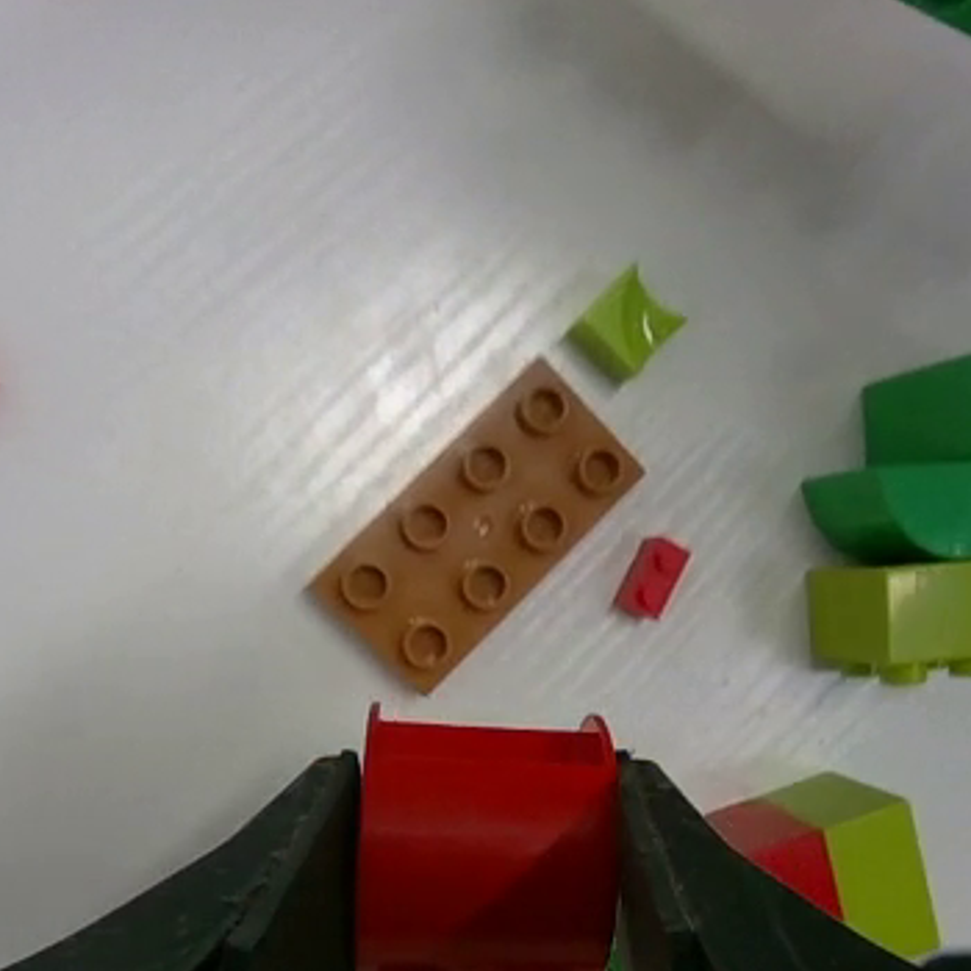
If a robot planned a grasp for the orange-brown studded brick @ 425,581 assuming it was the size of the small green brick @ 622,328, would it overestimate or underestimate the object's width?
Answer:
underestimate
If I put my fingers on the right side of the orange-brown studded brick @ 425,581, from the camera's view, are they between the orange-brown studded brick @ 425,581 and the small green brick @ 622,328?
Answer:
yes
Would the claim that the small green brick @ 622,328 is smaller than the orange-brown studded brick @ 425,581 be incorrect for the real objects?
Answer:
no
If a detector's box for the orange-brown studded brick @ 425,581 landed squarely on the small green brick @ 622,328, is the box displaced to the left or right of where it belongs?
Answer:
right
